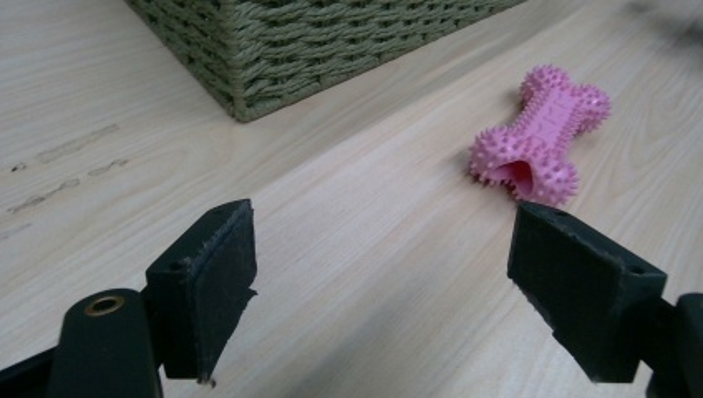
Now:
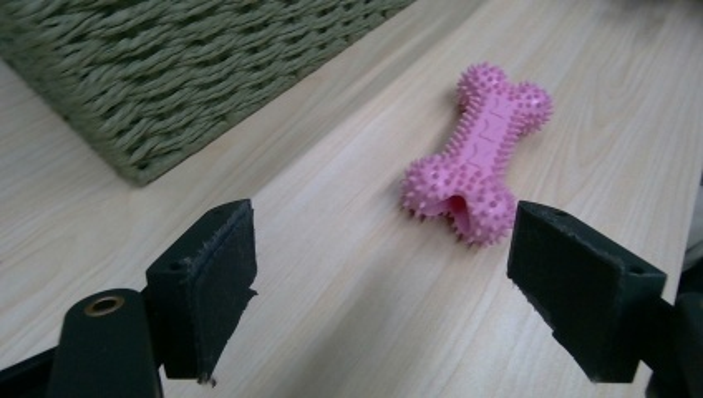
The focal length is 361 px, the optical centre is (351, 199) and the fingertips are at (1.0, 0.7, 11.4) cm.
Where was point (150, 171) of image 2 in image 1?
[254, 110]
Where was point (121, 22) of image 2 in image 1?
out of view
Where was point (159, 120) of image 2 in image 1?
[273, 65]
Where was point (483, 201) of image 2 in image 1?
[547, 166]
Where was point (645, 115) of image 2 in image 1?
[698, 136]
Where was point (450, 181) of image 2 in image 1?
[517, 147]
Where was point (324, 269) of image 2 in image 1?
[394, 211]
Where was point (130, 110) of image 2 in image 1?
[257, 48]
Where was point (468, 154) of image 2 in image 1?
[533, 130]
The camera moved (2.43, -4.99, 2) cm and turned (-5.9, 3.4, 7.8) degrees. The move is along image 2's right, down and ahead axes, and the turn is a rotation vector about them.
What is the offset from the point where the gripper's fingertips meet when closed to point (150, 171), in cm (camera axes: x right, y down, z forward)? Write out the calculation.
Same point in image 1: (254, 110)
Lens distortion: small
Without the rotation = (254, 110) rotated by (5.9, -3.4, -7.8) degrees = (213, 84)
Shift in y = 84 - 171 = -87 px
Pixels from centre = 84 - 199 = -115 px
Depth = (focal length · move down - pixels from centre · move ahead) / shift = (361 · (-4.99) - (-115) · 2) / (-87) = (-1801.39 - (-230)) / (-87) = -1571.39 / (-87) = 18.1 cm
Right of the camera = (x - centre x) · depth / focal length = (150 - 351) · 18.1 / 361 = -10.1 cm
Down from the camera = (y - centre y) · depth / focal length = (171 - 199) · 18.1 / 361 = -1.4 cm
From the fingertips = (right, down, depth) - fingertips = (-10.1, -1.4, 18.1) - (1.0, 0.7, 11.4) = (-11.1, -2.1, 6.7) cm
Is that point where the fingertips would close? no
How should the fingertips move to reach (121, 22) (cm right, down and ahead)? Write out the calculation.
Same point in image 1: out of view, so can't triangulate
Depth by eye ≈ 12.8 cm
Right of the camera = (x - centre x) · depth / focal length = (121 - 351) · 12.8 / 361 = -8.2 cm
Down from the camera = (y - centre y) · depth / focal length = (22 - 199) · 12.8 / 361 = -6.3 cm
From the fingertips = (right, down, depth) - fingertips = (-8.2, -6.3, 12.8) - (1.0, 0.7, 11.4) = (-9.2, -7.0, 1.4) cm
Is that point where the fingertips would close? no
